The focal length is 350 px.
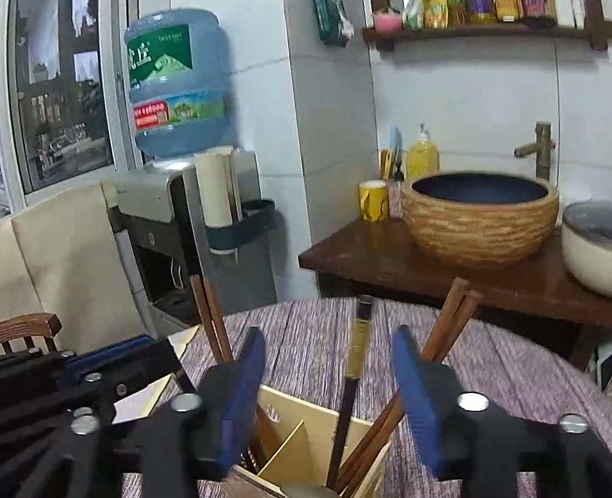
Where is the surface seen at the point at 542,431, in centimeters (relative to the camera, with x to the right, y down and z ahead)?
(5.4, 4.3, 6.0)

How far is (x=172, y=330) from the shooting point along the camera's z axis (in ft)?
3.269

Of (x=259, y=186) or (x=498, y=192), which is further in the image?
(x=259, y=186)

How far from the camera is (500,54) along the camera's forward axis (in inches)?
30.32

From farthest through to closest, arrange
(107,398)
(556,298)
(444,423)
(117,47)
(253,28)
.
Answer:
(117,47) → (253,28) → (556,298) → (107,398) → (444,423)

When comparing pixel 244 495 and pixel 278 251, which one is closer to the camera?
pixel 244 495

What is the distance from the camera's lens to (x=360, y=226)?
1.002 m

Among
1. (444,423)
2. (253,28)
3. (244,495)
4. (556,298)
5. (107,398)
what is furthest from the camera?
(253,28)

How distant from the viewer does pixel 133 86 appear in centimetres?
74.7

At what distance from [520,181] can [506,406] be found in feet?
2.113

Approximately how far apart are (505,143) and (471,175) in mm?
162

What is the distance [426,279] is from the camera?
672mm

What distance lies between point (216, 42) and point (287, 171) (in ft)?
1.312

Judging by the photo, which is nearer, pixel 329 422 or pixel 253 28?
pixel 329 422

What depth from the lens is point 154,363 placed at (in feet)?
0.485

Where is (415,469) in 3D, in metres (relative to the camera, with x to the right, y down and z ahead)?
(0.110, 0.230, 0.302)

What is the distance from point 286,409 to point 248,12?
0.902 m

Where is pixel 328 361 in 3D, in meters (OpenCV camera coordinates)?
(0.031, 0.162, 0.491)

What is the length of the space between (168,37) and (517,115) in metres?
0.941

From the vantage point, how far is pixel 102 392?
0.110m

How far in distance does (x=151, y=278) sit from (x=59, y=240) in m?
0.310

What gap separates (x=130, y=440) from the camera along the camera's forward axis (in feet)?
0.214

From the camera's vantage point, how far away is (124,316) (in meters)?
1.005
